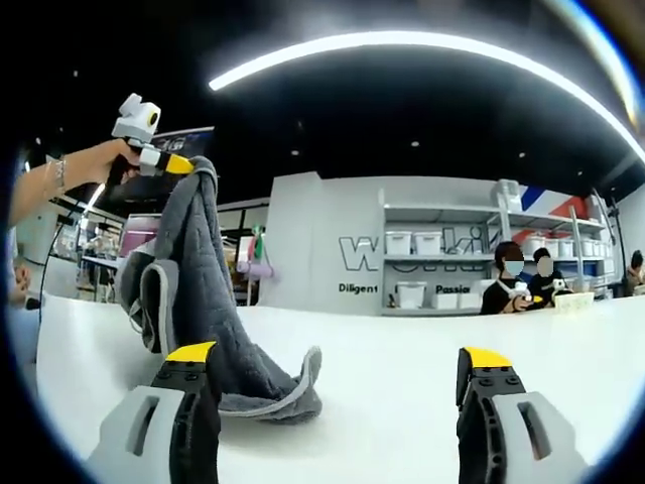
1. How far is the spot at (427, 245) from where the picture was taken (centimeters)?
about 209.1 cm
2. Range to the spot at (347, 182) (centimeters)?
about 315.7 cm
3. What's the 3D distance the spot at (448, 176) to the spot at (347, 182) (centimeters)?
about 162.1 cm
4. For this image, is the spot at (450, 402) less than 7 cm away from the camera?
no
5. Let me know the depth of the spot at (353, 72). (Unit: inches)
about 62.1 in
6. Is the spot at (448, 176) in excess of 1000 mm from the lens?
yes
